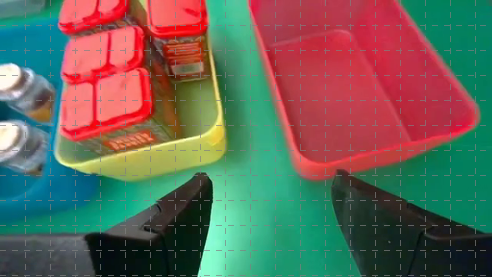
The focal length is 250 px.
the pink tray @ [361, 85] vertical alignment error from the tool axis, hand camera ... 0.023 m up
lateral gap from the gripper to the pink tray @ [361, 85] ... 0.109 m right
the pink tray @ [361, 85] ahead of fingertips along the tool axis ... 0.171 m
